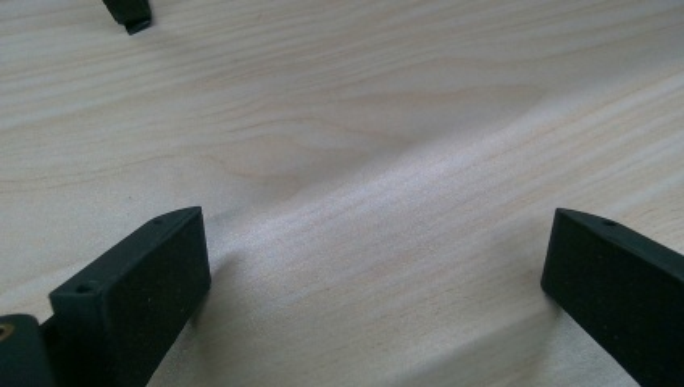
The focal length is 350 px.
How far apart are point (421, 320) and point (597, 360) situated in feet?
0.183

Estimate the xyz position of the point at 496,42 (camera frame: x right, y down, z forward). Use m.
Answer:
(0.078, -0.076, 0.176)

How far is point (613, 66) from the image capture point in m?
0.168

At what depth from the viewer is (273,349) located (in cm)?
11.0

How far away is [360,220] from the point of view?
0.130 metres

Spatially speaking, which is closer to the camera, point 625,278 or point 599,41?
point 625,278

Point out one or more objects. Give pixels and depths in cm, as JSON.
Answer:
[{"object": "pale wooden counter", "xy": [363, 145], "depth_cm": 14.6}]

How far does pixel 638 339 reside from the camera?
7.0cm

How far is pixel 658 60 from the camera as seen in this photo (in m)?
0.170

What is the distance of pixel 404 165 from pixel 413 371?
75 mm

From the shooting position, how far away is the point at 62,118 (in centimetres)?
15.0

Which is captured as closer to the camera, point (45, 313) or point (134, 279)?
point (134, 279)

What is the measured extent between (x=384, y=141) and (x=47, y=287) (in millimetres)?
132

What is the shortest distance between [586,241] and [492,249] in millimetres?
47

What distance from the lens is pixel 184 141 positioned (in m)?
0.145

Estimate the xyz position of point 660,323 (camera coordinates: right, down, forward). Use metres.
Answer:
(0.059, 0.024, 0.065)

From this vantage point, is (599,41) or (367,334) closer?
(367,334)

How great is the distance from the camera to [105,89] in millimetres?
158
